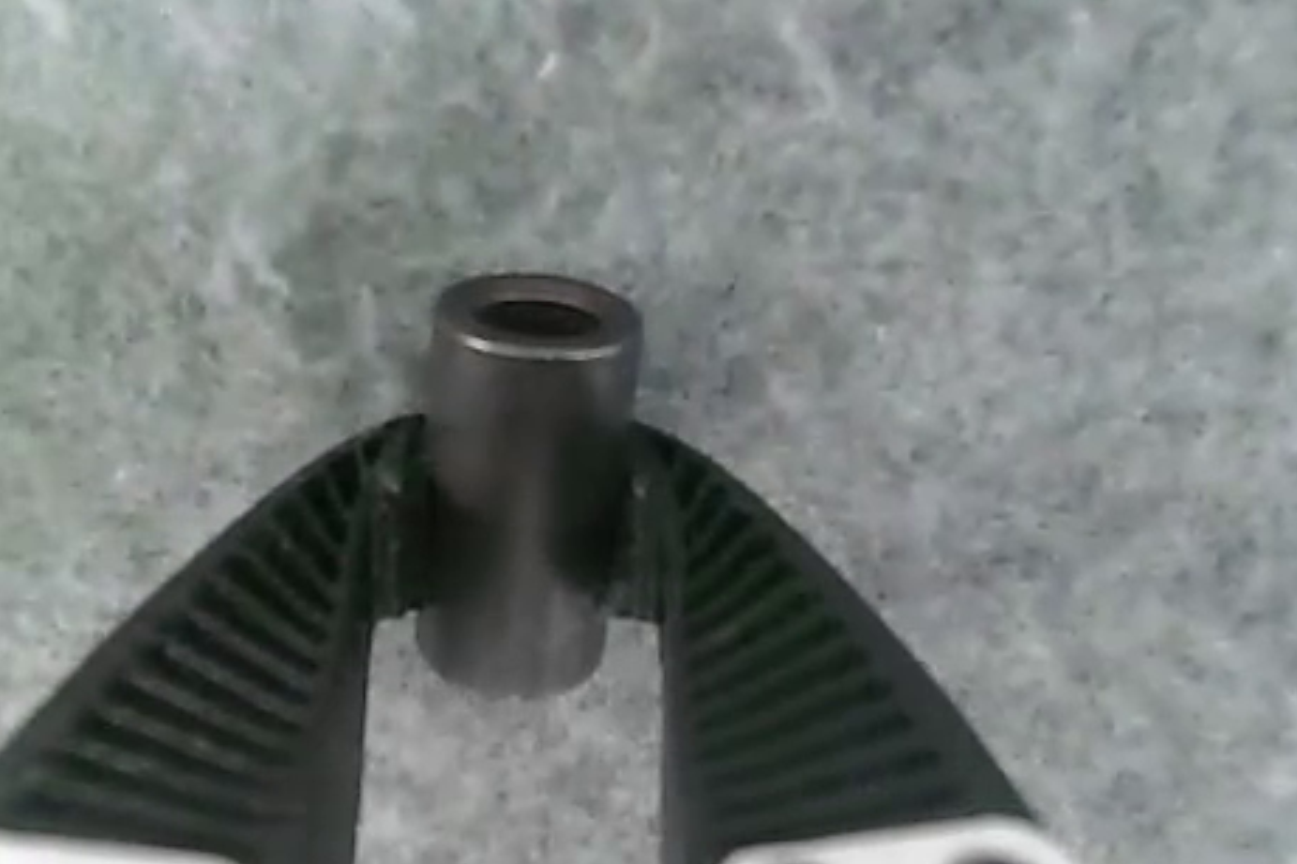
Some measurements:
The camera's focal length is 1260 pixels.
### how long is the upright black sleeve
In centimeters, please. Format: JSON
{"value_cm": 3.9}

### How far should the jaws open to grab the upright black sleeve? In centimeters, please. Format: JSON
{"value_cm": 1.7}

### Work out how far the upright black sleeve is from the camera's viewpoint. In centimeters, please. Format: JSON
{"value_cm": 10.6}

